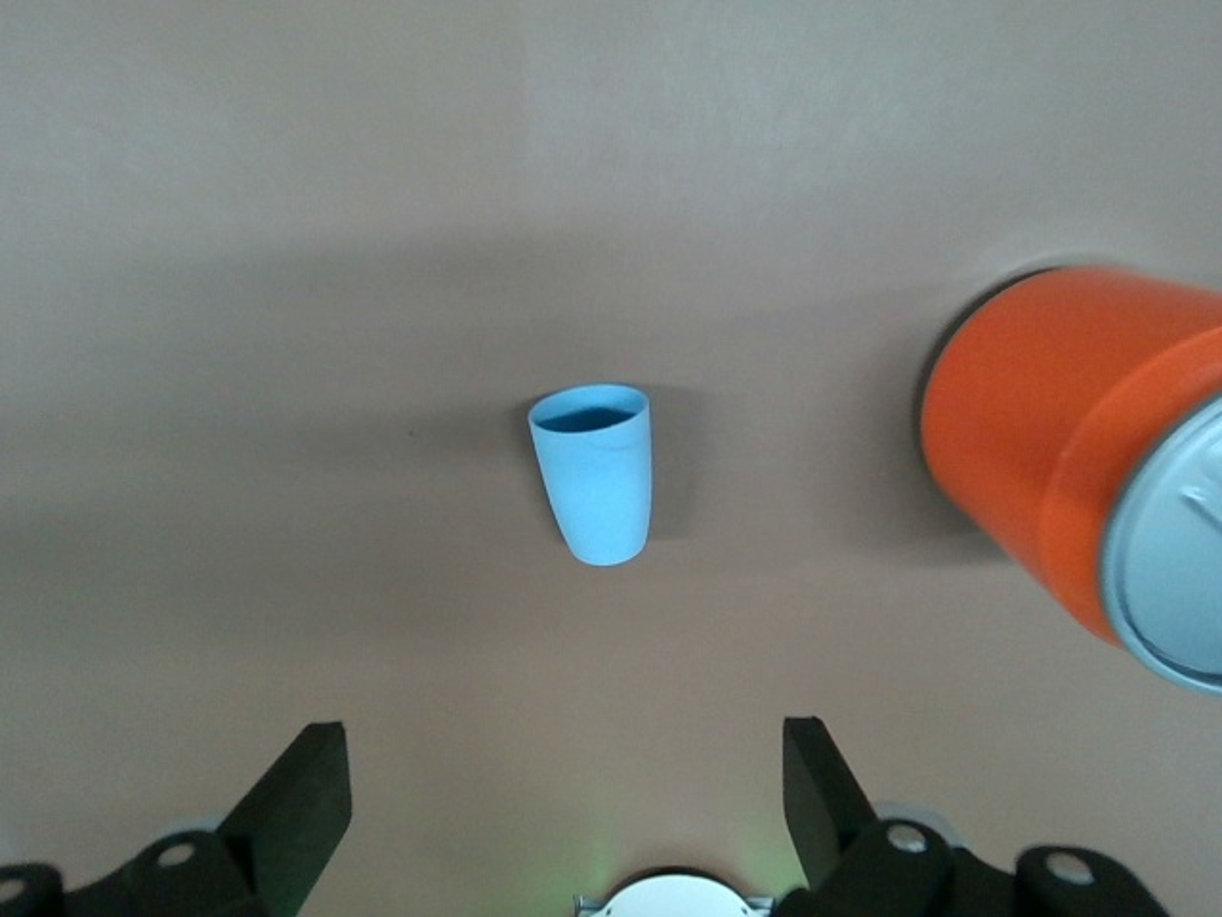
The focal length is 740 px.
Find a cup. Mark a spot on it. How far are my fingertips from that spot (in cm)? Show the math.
Where the fingertips would meet: at (567, 730), depth ≈ 16.4 cm
Cup: at (592, 476), depth ≈ 45.7 cm
Forward = object depth − fingertip depth = 45.7 − 16.4 = 29.3 cm
Right of the fingertips ≈ -0.3 cm
Down from the fingertips ≈ -5.0 cm
Total distance = √(forward² + right² + down²) = √(29.3² + (-0.3)² + (-5.0)²) = 29.7 cm
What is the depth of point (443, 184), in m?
0.453
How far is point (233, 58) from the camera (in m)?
0.430
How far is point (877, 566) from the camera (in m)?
0.548
